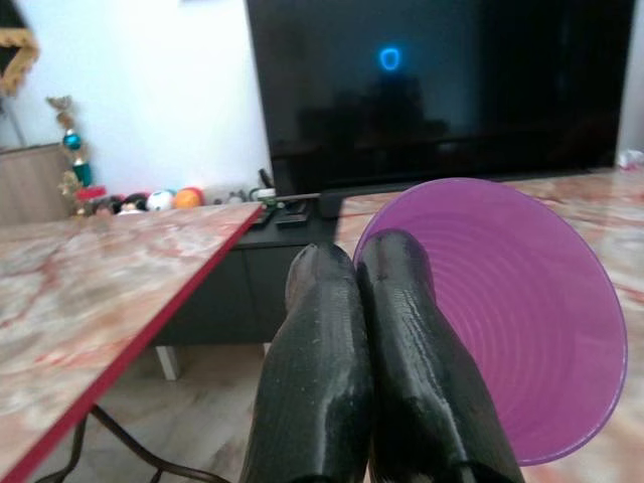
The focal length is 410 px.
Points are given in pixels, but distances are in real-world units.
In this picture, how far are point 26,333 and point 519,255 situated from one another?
1.698ft

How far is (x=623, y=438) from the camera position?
0.239 m

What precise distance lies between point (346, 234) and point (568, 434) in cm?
56.3

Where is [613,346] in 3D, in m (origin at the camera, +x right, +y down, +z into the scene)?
(0.079, 0.029, 0.109)

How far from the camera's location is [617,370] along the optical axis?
106 millimetres

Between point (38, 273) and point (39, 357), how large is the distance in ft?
1.004

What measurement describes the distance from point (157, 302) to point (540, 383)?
17.88 inches

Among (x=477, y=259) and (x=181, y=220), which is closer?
(x=477, y=259)

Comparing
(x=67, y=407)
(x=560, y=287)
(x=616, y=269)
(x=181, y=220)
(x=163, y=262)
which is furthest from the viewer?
(x=181, y=220)

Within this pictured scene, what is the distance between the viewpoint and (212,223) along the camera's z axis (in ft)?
2.581

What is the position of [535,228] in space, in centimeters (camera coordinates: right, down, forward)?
(6.7, -0.4, 12.7)

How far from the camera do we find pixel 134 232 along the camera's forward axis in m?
0.794

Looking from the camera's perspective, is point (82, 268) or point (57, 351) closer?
point (57, 351)

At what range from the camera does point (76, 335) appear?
43.9cm

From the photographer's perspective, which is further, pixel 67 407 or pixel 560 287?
pixel 67 407

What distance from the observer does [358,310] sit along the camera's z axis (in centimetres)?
7.3

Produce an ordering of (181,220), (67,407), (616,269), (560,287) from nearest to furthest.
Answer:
(560,287), (67,407), (616,269), (181,220)

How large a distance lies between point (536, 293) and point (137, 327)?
41.7 cm

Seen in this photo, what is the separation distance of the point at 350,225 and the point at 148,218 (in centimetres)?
47.9

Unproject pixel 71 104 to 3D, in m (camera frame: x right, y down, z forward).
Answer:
(-0.885, -0.483, 1.433)

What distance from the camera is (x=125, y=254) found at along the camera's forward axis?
0.678 m

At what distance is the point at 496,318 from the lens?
0.457 feet

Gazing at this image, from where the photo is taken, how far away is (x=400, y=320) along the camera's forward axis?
68mm
